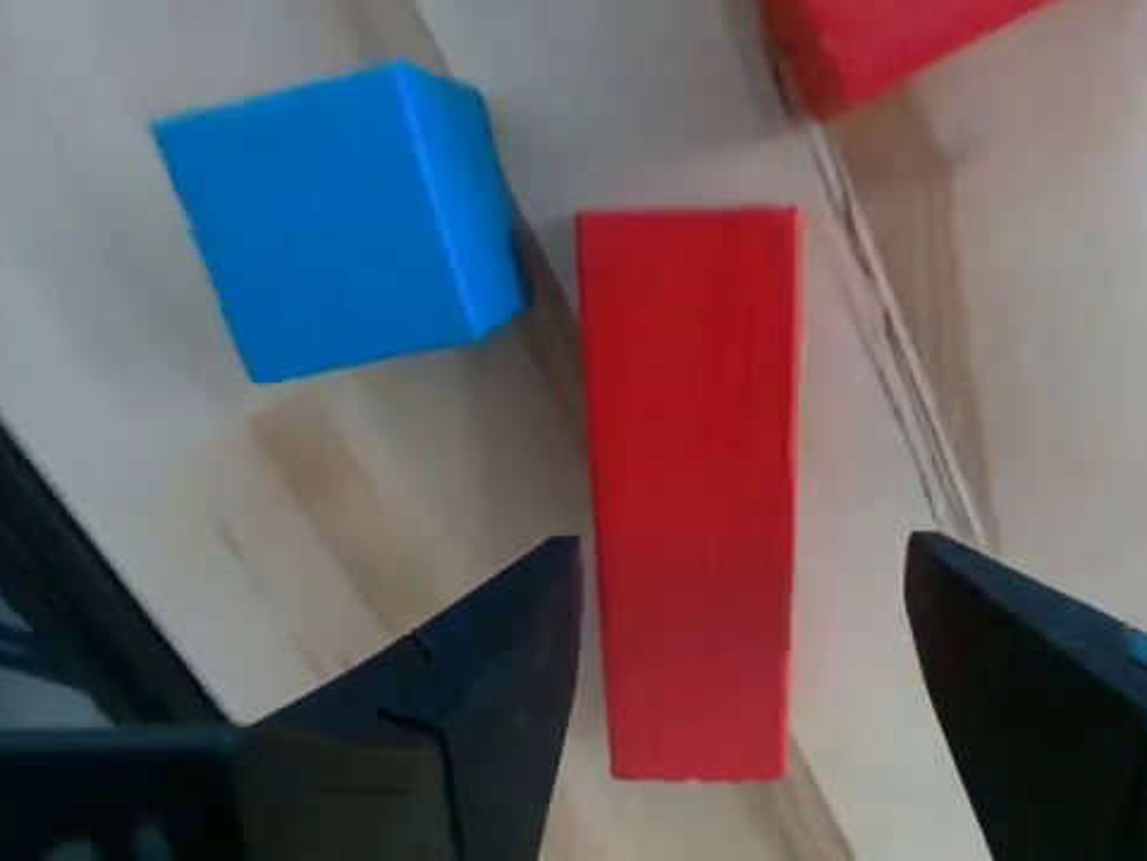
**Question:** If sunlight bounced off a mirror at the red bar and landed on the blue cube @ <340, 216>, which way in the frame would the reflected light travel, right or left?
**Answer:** left

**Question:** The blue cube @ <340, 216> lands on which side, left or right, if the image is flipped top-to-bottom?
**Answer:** left

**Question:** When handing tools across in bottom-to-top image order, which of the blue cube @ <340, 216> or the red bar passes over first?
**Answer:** the red bar

